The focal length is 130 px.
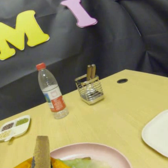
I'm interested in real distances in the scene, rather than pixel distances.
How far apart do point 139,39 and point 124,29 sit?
0.166 metres

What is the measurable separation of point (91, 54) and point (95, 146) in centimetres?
75.8

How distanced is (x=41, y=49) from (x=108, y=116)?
0.636 metres

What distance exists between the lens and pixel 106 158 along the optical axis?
20.0cm

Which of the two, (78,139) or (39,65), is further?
(39,65)

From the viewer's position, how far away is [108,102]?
0.471 m

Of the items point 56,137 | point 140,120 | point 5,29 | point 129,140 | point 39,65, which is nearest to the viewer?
point 129,140

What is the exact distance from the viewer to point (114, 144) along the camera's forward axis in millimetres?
252

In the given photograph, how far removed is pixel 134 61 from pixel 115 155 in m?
0.933

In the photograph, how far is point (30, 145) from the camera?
316 mm

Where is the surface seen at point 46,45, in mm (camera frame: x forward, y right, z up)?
(777, -224, 297)

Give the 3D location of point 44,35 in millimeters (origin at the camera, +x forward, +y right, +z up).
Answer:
(764, -235, 380)

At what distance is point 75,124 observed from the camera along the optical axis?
0.387 meters

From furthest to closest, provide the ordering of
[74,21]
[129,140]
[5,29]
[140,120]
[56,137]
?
[74,21] > [5,29] > [56,137] > [140,120] > [129,140]

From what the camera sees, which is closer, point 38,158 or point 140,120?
point 38,158

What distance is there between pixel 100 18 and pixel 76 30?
242 millimetres

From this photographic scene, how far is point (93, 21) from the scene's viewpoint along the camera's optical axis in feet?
2.793

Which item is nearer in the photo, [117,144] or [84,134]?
[117,144]

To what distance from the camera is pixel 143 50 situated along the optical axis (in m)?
0.972

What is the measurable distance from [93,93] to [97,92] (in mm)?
17

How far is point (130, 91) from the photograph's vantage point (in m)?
0.501

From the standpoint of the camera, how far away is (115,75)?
0.780m

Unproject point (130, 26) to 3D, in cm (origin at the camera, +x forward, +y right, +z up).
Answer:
(91.5, 43.4, 55.6)
